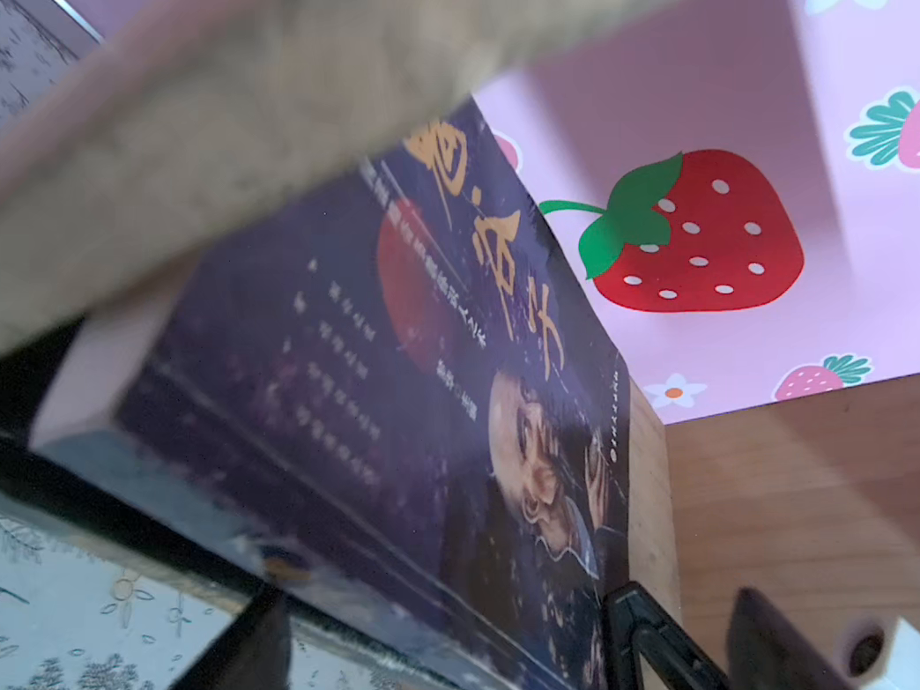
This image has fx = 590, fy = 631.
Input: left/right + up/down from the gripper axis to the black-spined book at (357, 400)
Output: Shift 2.7 cm to the left and 2.1 cm up.
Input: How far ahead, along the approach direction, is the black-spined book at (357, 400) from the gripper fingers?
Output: 2.7 cm or so.
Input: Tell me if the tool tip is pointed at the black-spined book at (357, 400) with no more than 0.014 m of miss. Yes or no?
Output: no
